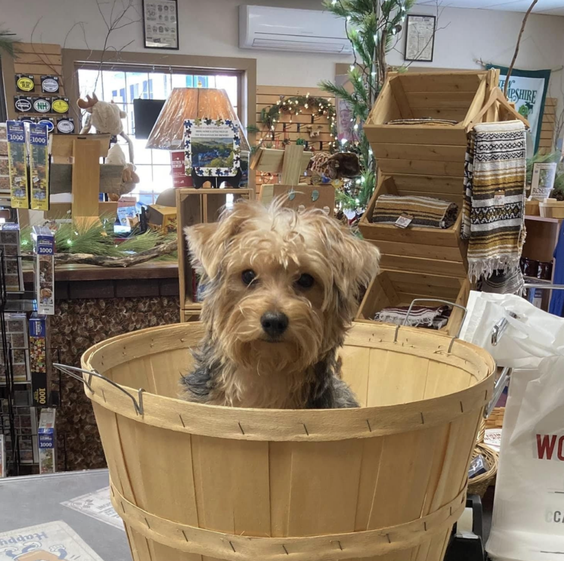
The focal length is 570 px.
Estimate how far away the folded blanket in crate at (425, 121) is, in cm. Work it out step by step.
Endpoints: (385, 122), (457, 122)
True span: about 35.9 cm
Apparent span = 457 - 385 = 72 px
Depth = focal length * true span / apparent span = 570 * 35.9 / 72 = 284.2 cm
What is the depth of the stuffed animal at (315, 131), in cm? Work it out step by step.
Endpoints: (306, 128), (322, 128)
True span: about 21.2 cm
Apparent span = 322 - 306 = 16 px
Depth = focal length * true span / apparent span = 570 * 21.2 / 16 = 755.2 cm
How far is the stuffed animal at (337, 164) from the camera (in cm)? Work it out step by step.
Endpoints: (307, 167), (359, 165)
True span: about 32.5 cm
Apparent span = sqrt((359 - 307)^2 + (167 - 165)^2) = 52 px
Depth = focal length * true span / apparent span = 570 * 32.5 / 52 = 356.2 cm
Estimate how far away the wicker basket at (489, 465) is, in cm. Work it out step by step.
Endpoints: (488, 445), (477, 495)
True span: about 12.6 cm
Apparent span = sqrt((488 - 477)^2 + (495 - 445)^2) = 51 px
Depth = focal length * true span / apparent span = 570 * 12.6 / 51 = 140.8 cm
